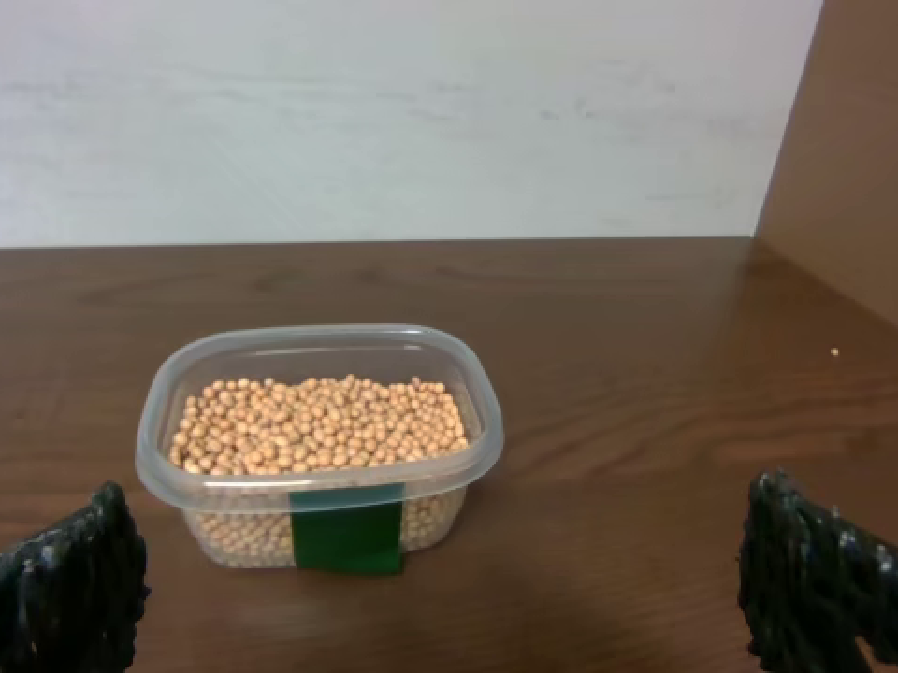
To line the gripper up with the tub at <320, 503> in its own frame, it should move 0.043 metres to the left and 0.087 metres down.
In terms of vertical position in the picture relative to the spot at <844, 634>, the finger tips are further up.
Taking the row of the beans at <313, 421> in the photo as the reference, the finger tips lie below it.
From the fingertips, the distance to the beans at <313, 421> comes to 0.194 metres.
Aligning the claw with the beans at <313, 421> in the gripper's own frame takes 0.055 metres to the left and 0.083 metres down.
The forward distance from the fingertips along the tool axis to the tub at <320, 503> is 0.115 metres.
